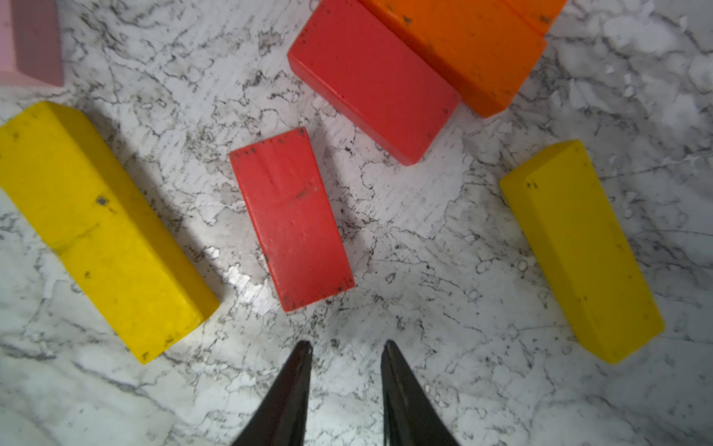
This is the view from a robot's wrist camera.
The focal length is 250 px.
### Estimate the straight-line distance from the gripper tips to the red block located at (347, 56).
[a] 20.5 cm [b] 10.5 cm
[b] 10.5 cm

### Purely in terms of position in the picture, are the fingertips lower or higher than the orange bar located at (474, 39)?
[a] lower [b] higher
[a] lower

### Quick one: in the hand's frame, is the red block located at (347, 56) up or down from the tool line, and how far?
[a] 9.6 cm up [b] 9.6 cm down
[a] 9.6 cm up

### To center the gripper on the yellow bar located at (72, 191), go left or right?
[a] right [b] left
[b] left

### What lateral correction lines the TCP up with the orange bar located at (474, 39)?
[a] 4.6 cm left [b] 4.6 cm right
[b] 4.6 cm right

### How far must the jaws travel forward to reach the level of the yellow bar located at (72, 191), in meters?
0.018 m

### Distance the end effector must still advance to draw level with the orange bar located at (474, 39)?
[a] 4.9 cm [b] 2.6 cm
[a] 4.9 cm

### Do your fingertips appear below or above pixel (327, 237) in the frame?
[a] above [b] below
[b] below

